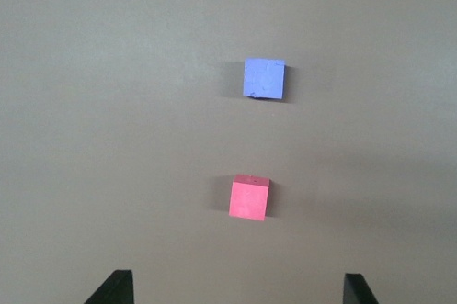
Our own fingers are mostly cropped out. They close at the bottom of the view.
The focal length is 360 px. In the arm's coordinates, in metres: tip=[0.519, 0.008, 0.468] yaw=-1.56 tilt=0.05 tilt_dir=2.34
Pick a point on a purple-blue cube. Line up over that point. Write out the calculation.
Purple-blue cube: pixel (265, 79)
Spot straight below the gripper: (265, 161)
Offset right in the image ≈ 0.004 m
Offset up in the image ≈ 0.137 m
Image right, in the arm's axes = (cos(yaw), sin(yaw)) = (cos(-1.56), sin(-1.56)) = (0.011, -1.000)
Image up, in the arm's axes = (-sin(yaw), cos(yaw)) = (1.000, 0.011)
Move = offset right × image right + offset up × image up = 0.004 × (0.011, -1.000) + 0.137 × (1.000, 0.011) = (0.137, -0.002) m
New position = tip + move = (0.519, 0.008) + (0.137, -0.002) = (0.656, 0.006) m
Distance to move = √(0.137² + (-0.002)²) = 0.137 m
Lined up before moving (within 0.02 m)? 0.137 ≥ 0.02, so no
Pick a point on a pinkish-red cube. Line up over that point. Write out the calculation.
Pinkish-red cube: pixel (249, 199)
Spot straight below the gripper: (265, 161)
Offset right in the image ≈ -0.026 m
Offset up in the image ≈ -0.057 m
Image right, in the arm's axes = (cos(yaw), sin(yaw)) = (cos(-1.56), sin(-1.56)) = (0.011, -1.000)
Image up, in the arm's axes = (-sin(yaw), cos(yaw)) = (1.000, 0.011)
Move = offset right × image right + offset up × image up = -0.026 × (0.011, -1.000) + (-0.057) × (1.000, 0.011) = (-0.057, 0.025) m
New position = tip + move = (0.519, 0.008) + (-0.057, 0.025) = (0.462, 0.033) m
Distance to move = √((-0.057)² + 0.025²) = 0.062 m
Lined up before moving (within 0.02 m)? 0.062 ≥ 0.02, so no
